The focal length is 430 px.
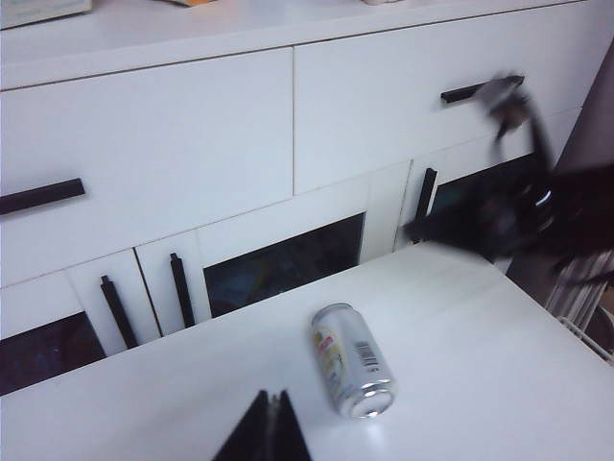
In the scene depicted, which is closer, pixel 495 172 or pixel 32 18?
pixel 32 18

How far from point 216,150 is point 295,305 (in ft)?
0.76

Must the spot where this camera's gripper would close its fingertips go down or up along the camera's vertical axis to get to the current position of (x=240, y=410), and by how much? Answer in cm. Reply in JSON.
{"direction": "down", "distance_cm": 15.3}

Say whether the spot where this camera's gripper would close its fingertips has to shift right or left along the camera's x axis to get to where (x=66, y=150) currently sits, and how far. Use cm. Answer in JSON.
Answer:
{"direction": "left", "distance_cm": 21.0}

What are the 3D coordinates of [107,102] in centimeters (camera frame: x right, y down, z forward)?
(-18.0, -11.2, 38.0)

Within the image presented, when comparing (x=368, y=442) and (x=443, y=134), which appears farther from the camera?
(x=443, y=134)

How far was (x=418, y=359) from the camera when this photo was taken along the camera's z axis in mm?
520

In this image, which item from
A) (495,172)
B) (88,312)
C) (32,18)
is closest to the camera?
(32,18)

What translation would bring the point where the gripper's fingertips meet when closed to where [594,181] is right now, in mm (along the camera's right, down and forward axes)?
(192, -71, 191)

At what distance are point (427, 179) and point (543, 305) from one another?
614mm

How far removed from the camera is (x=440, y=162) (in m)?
0.68

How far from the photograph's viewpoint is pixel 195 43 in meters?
0.39

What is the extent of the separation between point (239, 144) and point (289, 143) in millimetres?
62

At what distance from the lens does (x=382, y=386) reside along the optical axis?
430 mm

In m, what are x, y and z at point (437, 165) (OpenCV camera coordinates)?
(0.192, -0.103, 0.682)

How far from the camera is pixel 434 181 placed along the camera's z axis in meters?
0.68

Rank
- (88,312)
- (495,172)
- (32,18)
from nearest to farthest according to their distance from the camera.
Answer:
(32,18) → (88,312) → (495,172)

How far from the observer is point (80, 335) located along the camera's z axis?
519mm

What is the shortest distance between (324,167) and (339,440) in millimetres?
315

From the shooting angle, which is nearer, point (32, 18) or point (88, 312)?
point (32, 18)

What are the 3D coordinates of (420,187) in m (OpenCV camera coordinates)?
(0.168, -0.070, 0.692)

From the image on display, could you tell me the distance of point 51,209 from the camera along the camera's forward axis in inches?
16.21

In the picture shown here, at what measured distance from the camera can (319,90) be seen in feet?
1.58

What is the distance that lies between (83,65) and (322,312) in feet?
1.10

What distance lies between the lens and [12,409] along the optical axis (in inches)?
18.08

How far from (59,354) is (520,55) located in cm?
72.3

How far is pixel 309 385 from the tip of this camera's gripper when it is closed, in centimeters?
41.7
